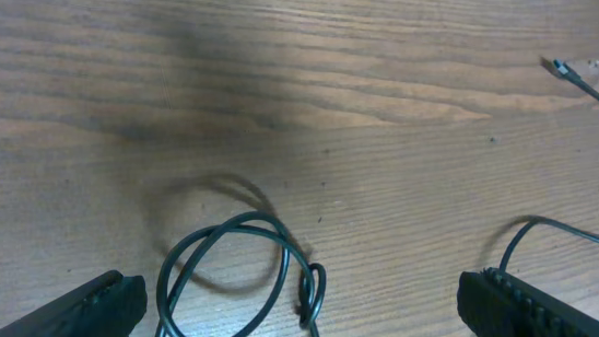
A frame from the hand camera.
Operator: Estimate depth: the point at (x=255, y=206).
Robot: It's about 22.4 centimetres away.
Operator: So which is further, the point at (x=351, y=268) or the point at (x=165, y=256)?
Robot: The point at (x=351, y=268).
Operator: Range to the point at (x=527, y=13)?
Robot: Somewhere near 34.8 centimetres.
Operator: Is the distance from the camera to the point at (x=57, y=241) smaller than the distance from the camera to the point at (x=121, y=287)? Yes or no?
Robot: no
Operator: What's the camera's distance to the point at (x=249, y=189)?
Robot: It's about 22.5 centimetres away.
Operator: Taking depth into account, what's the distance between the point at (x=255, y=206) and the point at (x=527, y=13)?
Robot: Looks like 33.5 centimetres.
